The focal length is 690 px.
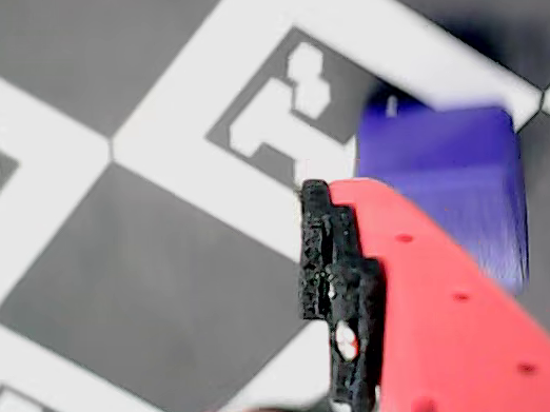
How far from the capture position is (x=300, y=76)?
15.6 centimetres

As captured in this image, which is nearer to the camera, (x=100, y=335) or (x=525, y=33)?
(x=525, y=33)

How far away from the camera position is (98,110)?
0.541ft

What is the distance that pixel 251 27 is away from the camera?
15.1cm

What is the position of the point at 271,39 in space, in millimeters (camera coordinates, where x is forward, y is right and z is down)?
(152, -1, -37)

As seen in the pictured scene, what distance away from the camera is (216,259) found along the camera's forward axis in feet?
0.596

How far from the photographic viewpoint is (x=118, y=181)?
0.570 ft

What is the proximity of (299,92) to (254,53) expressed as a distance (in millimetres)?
14

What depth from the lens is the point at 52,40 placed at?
157 mm

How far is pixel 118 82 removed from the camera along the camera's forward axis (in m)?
0.161

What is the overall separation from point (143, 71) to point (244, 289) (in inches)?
2.50

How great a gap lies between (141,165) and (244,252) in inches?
1.36

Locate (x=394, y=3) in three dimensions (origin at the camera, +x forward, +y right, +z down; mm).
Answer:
(145, 26, -43)

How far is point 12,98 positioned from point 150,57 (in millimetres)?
37

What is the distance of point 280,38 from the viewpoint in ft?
0.498
